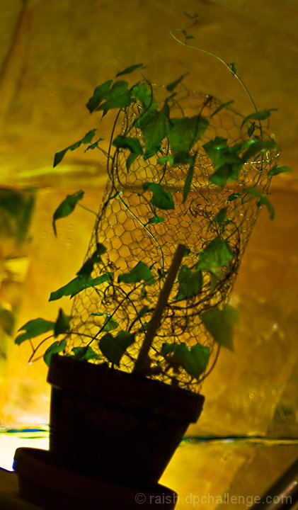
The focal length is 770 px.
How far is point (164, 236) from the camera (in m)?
1.377
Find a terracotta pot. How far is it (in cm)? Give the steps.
Location: (115, 422)
Edges: (52, 404), (180, 439)
Size in pixels = sqrt((180 - 52)^2 + (439 - 404)^2) = 133 px
Physical size: about 15.3 cm
Distance from the camera = focal length * physical size / size in pixels = 770 * 15.3 / 133 = 88.6 cm
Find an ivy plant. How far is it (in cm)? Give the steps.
Location: (159, 203)
Edges: (117, 365), (190, 36)
Size in pixels = sqrt((190 - 117)^2 + (365 - 36)^2) = 337 px
Physical size: about 41.1 cm
Distance from the camera = focal length * physical size / size in pixels = 770 * 41.1 / 337 = 93.9 cm
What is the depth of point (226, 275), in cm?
97.9
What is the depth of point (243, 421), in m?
1.430
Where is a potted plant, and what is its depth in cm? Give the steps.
Location: (150, 277)
Edges: (100, 479), (231, 68)
Size in pixels = sqrt((231 - 100)^2 + (479 - 68)^2) = 431 px
Physical size: about 54.4 cm
Distance from the camera = focal length * physical size / size in pixels = 770 * 54.4 / 431 = 97.2 cm
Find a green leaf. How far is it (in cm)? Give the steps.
Location: (79, 285)
Edges: (49, 296), (112, 273)
Size in pixels = sqrt((112 - 49)^2 + (296 - 273)^2) = 67 px
Physical size: about 8.6 cm
Distance from the camera = focal length * physical size / size in pixels = 770 * 8.6 / 67 = 98.8 cm
